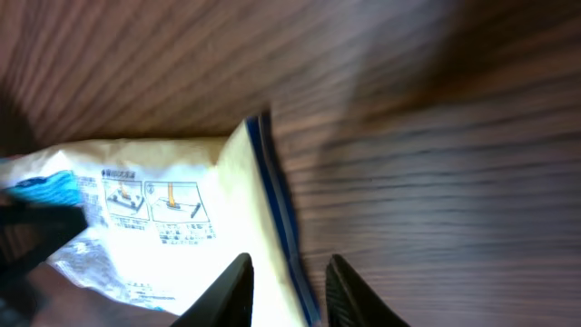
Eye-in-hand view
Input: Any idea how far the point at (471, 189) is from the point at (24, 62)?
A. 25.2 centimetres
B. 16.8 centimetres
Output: A
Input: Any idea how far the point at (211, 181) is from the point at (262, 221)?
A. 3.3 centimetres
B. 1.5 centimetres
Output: A
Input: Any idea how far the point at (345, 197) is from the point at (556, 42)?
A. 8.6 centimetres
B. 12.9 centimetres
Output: A
